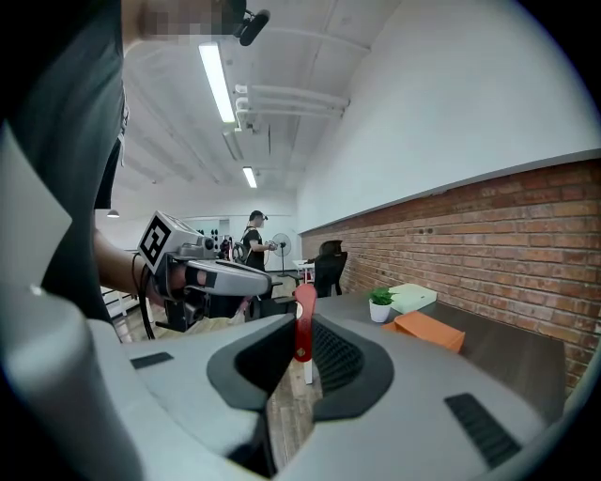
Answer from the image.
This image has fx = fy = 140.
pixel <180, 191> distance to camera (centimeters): 384.9
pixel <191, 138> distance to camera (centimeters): 212.7
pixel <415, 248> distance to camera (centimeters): 86.4
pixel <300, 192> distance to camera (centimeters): 417.1
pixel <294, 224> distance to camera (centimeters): 480.9
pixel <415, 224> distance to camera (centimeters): 86.0
